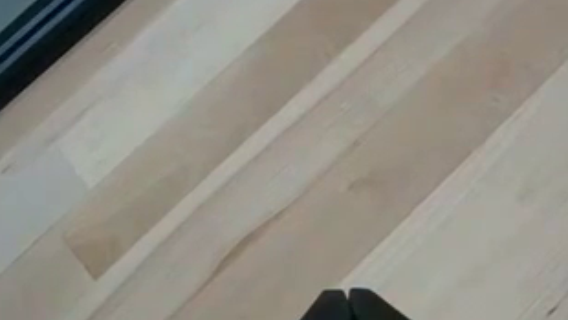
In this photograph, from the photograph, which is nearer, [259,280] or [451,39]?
[259,280]

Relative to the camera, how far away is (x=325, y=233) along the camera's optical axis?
0.951 ft

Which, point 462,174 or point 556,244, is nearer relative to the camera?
point 556,244

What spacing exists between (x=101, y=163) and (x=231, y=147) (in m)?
0.080

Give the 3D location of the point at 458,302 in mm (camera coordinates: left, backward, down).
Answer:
(-77, -257, 63)

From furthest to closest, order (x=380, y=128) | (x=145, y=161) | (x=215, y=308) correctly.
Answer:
1. (x=145, y=161)
2. (x=380, y=128)
3. (x=215, y=308)

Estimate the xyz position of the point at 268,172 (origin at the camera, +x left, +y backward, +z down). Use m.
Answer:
(0.008, -0.315, 0.007)

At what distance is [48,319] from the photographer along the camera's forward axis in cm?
30.5

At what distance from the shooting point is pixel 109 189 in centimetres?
33.6

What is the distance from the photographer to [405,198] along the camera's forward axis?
28.8 cm

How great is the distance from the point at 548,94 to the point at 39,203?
28.3 centimetres

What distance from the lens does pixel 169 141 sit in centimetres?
34.2

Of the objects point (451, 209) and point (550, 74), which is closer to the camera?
point (451, 209)

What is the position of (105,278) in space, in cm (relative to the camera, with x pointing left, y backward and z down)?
(9.4, -30.8, 6.3)

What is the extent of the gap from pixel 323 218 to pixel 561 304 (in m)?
0.114

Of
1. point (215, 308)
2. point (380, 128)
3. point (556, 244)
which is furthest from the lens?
point (380, 128)

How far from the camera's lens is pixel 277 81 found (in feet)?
1.126

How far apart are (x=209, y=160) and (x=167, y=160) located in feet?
0.084

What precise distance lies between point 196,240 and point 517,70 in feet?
0.612

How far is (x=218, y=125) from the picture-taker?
339 millimetres

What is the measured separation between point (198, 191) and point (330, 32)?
12.0 cm

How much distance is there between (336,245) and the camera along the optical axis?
0.936 feet

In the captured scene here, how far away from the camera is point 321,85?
1.098 feet
